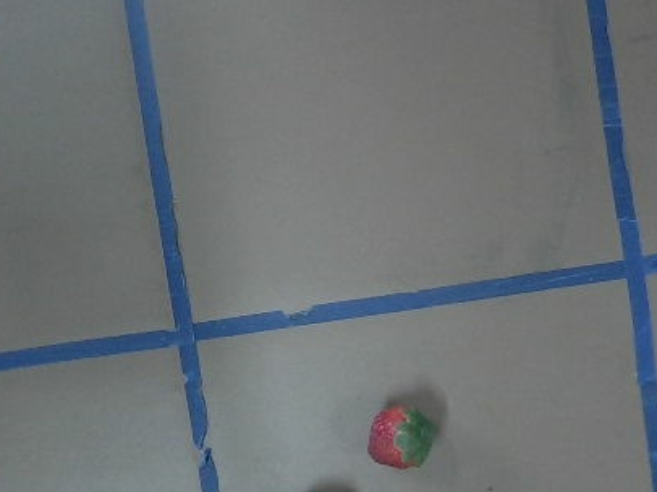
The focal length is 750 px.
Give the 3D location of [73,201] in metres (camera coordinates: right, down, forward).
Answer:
(-0.135, -0.024, 0.414)

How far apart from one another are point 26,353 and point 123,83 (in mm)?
155

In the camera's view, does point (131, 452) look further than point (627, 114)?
Yes

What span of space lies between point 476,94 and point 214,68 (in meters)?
0.139

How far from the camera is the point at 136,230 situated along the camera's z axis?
41.2cm

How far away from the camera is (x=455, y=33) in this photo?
38.8cm

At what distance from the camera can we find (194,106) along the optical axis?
405 mm

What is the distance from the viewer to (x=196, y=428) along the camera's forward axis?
415 mm

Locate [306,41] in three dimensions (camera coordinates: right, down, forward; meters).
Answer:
(-0.011, -0.107, 0.396)

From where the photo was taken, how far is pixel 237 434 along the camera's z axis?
0.413 meters

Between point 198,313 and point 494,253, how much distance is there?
0.530ft

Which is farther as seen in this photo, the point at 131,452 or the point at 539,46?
the point at 131,452

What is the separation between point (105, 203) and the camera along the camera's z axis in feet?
1.354

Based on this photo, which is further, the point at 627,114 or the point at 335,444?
the point at 335,444

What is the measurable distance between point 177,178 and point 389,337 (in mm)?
141

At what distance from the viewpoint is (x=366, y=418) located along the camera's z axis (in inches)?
16.00

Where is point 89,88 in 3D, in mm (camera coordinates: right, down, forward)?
(-126, -84, 410)

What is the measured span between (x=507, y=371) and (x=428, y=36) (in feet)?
0.598

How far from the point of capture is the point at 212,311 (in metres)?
0.410

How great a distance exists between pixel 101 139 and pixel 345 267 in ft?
0.480

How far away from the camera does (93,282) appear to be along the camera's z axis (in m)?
0.416
